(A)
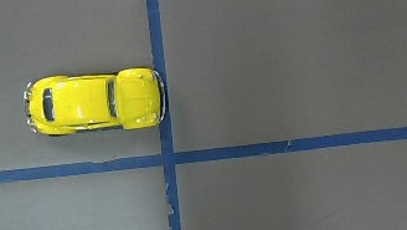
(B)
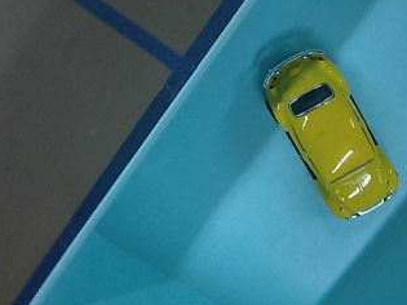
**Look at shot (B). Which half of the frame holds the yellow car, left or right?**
Right.

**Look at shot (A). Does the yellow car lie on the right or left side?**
Left.

